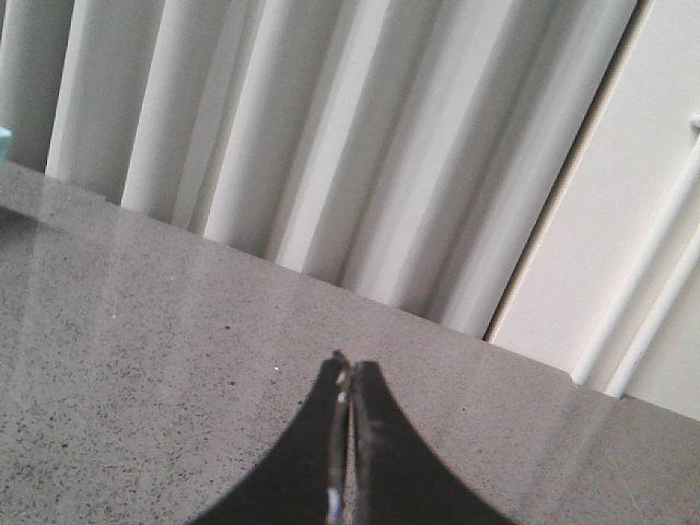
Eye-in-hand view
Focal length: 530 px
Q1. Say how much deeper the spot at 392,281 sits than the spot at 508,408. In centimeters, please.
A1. 15.7 cm

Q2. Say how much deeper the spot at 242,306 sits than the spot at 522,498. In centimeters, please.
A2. 14.3 cm

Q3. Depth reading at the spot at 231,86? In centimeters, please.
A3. 69.9 cm

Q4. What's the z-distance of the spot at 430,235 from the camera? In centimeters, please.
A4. 70.4 cm

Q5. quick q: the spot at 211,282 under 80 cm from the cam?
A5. Yes

